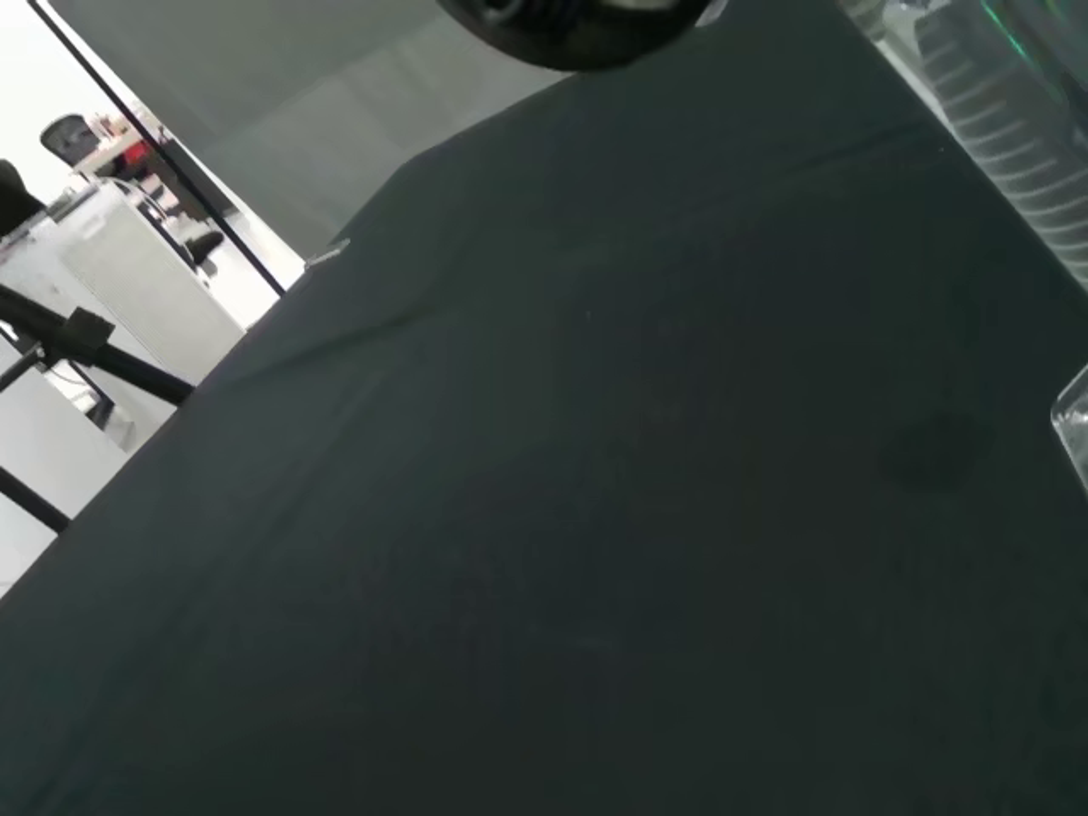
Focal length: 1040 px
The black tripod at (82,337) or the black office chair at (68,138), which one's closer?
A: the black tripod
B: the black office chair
A
